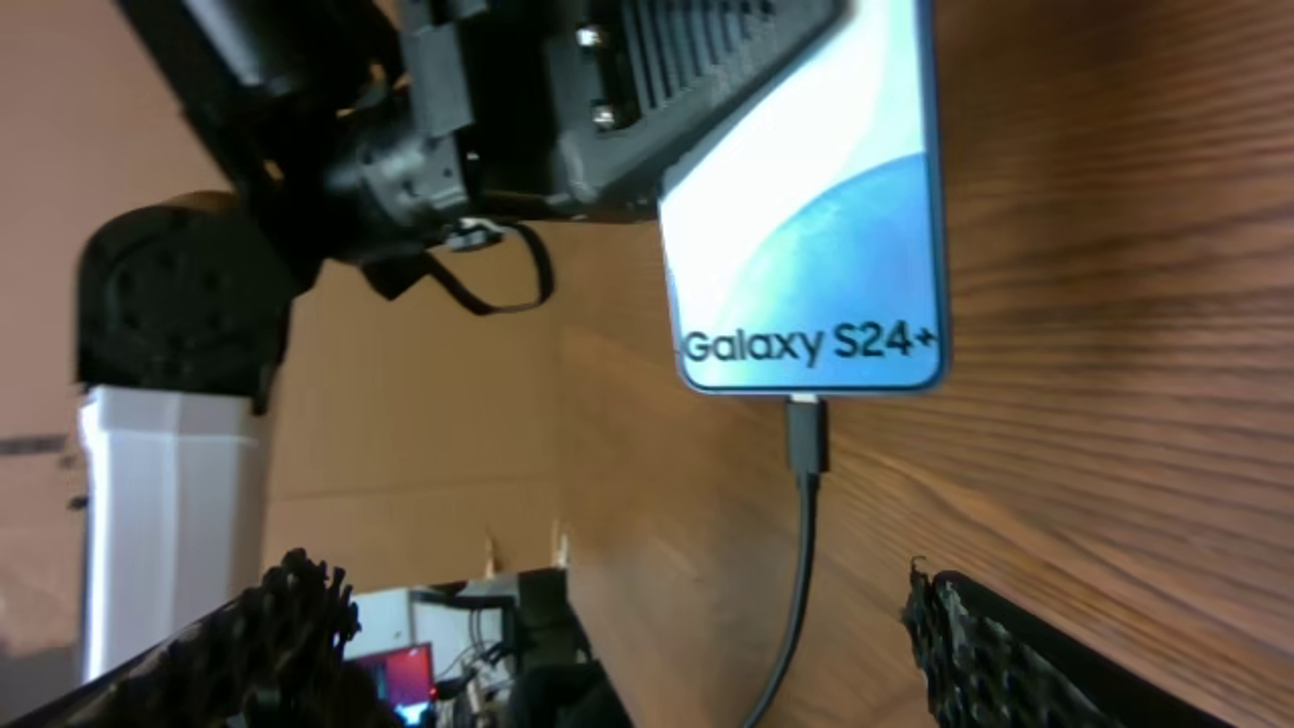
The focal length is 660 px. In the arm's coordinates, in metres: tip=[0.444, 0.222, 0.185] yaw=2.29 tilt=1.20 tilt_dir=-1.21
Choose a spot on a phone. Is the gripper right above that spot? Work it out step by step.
Phone: at (801, 201)
Spot straight below the gripper: right of the picture
Offset right in the picture ≈ -0.060 m
Offset up in the picture ≈ 0.070 m
Picture right, in the arm's axes = (cos(yaw), sin(yaw)) = (cos(2.29), sin(2.29)) = (-0.659, 0.752)
Picture up, in the arm's axes = (-sin(yaw), cos(yaw)) = (-0.752, -0.659)
Move = offset right × picture right + offset up × picture up = -0.060 × (-0.659, 0.752) + 0.070 × (-0.752, -0.659) = (-0.013, -0.091) m
Target = tip + move = (0.444, 0.222) + (-0.013, -0.091) = (0.431, 0.131) m
Distance to move = √((-0.013)² + (-0.091)²) = 0.092 m
Lined up (within 0.02 m)? 0.092 ≥ 0.02, so no
